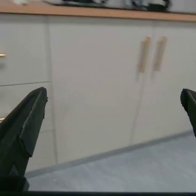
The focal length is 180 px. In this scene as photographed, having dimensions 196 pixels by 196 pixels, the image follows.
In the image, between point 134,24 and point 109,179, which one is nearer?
point 134,24

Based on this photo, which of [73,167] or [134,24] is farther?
[73,167]

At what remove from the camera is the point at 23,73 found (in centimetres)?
58.9

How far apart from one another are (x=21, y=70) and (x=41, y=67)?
0.203 feet

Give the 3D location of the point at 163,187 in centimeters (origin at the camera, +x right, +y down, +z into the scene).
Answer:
(35.5, 48.4, 95.0)

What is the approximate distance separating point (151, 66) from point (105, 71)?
9.47 inches

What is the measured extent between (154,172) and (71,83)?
0.733 m

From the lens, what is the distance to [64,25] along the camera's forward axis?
22.08 inches

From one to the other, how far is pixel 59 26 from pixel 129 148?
0.846m

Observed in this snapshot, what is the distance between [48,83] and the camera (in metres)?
0.643

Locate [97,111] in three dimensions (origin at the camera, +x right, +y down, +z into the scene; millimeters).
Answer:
(-4, 60, 811)

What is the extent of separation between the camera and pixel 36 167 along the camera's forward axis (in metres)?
0.824

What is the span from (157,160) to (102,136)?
1.407ft

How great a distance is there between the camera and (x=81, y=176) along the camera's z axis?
0.951m

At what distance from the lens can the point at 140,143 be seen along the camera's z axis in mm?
1112

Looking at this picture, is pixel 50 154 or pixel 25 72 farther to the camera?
pixel 50 154

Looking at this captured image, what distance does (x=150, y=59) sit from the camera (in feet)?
2.586

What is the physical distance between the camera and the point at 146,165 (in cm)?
104.9

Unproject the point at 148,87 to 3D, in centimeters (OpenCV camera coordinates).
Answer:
(25.0, -5.0, 87.9)

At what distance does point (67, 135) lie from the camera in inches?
31.75

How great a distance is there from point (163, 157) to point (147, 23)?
0.819 meters
